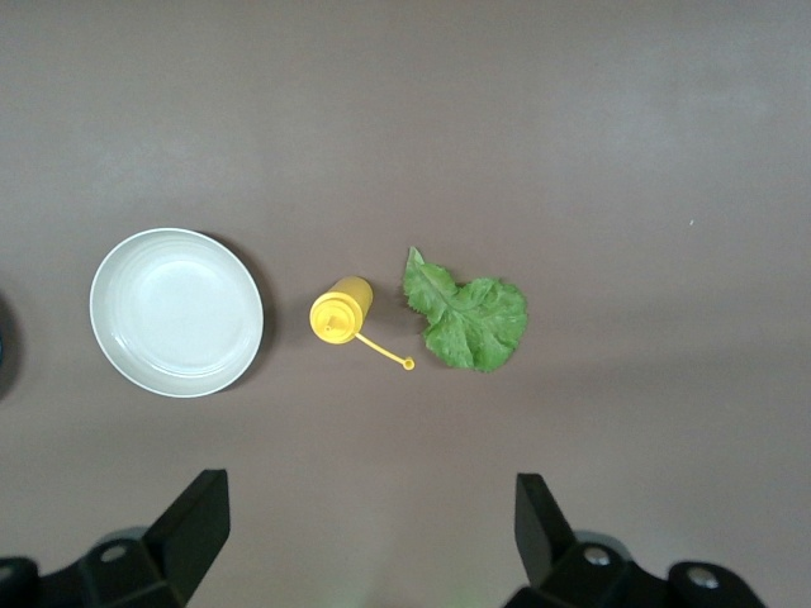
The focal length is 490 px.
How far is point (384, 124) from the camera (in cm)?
53.9
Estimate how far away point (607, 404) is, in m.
0.60
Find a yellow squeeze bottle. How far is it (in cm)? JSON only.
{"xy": [338, 310], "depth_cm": 42.5}
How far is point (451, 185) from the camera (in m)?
0.55
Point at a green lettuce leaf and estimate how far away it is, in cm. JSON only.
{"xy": [477, 319], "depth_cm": 56.4}
